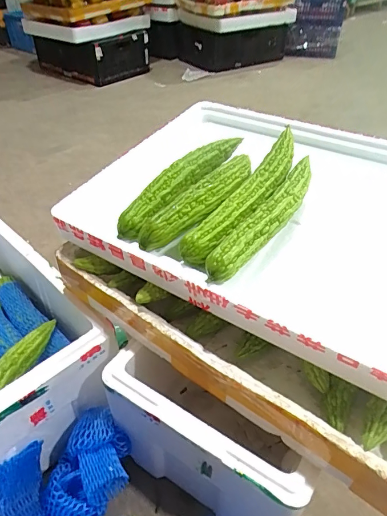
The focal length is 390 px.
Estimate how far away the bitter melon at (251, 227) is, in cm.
53.1
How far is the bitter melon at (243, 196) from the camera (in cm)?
56.2
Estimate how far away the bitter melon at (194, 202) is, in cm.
56.8
